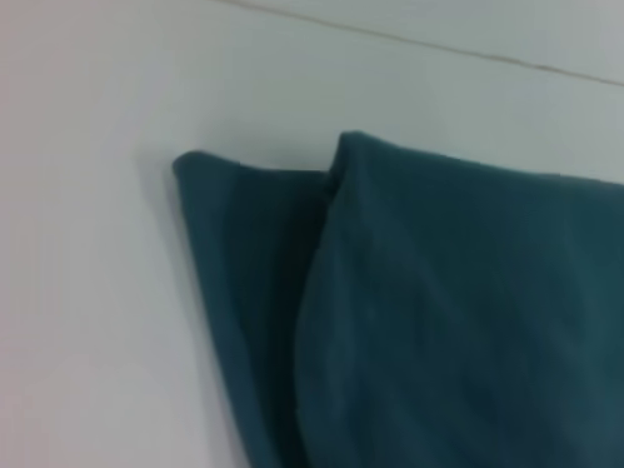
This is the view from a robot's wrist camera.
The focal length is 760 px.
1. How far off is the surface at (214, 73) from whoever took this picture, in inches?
Somewhere near 11.9 inches.
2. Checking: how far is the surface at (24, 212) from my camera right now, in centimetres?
The depth is 23.4 centimetres.
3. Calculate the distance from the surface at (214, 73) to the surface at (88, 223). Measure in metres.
Somewhere around 0.091 metres.
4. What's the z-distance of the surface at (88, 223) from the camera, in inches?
The depth is 9.5 inches.
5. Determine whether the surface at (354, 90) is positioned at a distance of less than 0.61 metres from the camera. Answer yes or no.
yes
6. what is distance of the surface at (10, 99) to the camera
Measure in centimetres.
Close to 25.5 centimetres.
